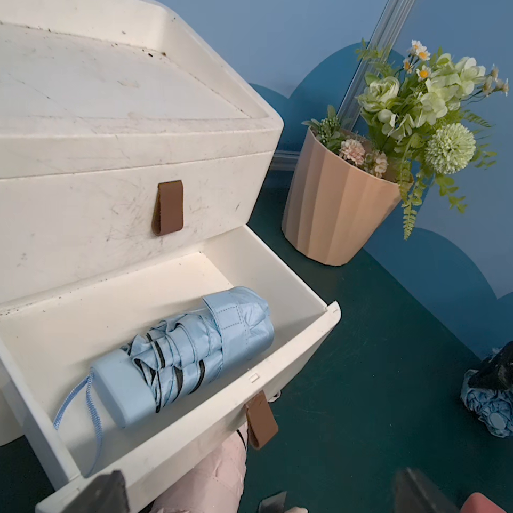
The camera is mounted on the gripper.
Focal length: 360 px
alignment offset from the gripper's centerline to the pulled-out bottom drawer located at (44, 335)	Left: 16.7 cm, down: 7.9 cm
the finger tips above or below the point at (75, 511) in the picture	Above
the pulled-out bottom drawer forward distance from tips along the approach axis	16.3 cm
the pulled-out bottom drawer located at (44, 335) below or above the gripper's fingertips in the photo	Above
